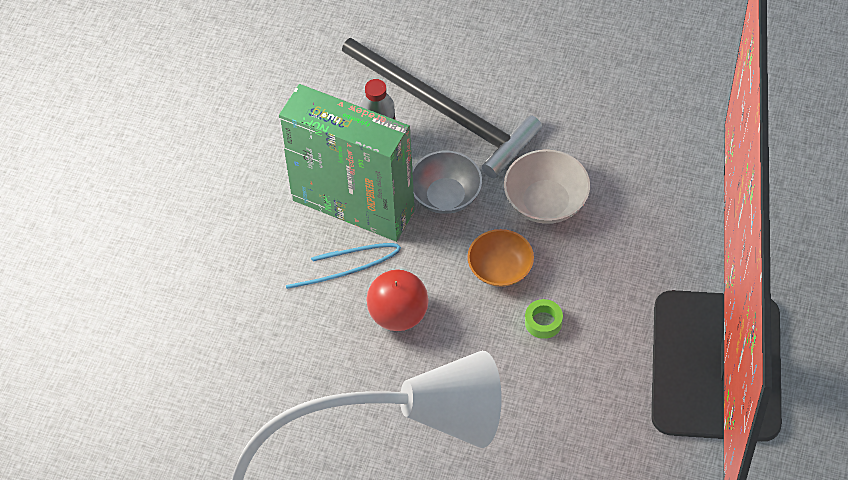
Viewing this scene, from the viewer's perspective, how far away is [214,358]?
249.8 cm

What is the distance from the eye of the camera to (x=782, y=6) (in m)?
2.805

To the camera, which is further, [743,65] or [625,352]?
[625,352]

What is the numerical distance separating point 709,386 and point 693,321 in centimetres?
10.1

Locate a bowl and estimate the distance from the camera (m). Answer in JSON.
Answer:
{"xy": [446, 181], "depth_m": 2.641}

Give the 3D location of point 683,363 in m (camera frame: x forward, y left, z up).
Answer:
(2.464, -0.348, -0.165)

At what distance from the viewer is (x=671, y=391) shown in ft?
8.010

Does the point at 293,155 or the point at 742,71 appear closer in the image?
the point at 742,71

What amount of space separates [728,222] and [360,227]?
535mm

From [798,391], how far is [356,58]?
2.699ft

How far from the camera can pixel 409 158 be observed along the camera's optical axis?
2.500 m

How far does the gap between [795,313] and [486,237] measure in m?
0.436

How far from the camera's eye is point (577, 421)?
2.432 metres

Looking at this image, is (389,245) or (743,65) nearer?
(743,65)

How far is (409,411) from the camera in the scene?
6.582 ft

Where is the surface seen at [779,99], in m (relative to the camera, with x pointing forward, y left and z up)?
(2.710, -0.524, 0.207)

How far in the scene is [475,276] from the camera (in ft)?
8.393

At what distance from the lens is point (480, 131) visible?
2.668 m
